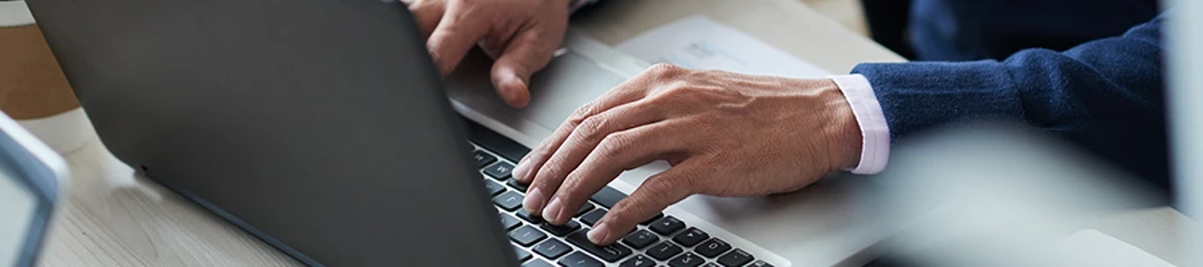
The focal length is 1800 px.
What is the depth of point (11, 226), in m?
0.683
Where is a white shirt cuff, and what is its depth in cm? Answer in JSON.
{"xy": [866, 123], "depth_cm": 90.5}
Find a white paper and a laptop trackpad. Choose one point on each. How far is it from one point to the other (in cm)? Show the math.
White paper: pixel (715, 50), depth: about 102.9 cm
Laptop trackpad: pixel (544, 95), depth: about 97.8 cm
Difference in the image plane: about 10.0 cm
Depth difference = 102.9 - 97.8 = 5.1 cm
Total distance = sqrt(difference in the image plane^2 + depth difference^2) = sqrt(10.0^2 + 5.1^2) = 11.2 cm
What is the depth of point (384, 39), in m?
0.670
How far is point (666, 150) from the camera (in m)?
0.882
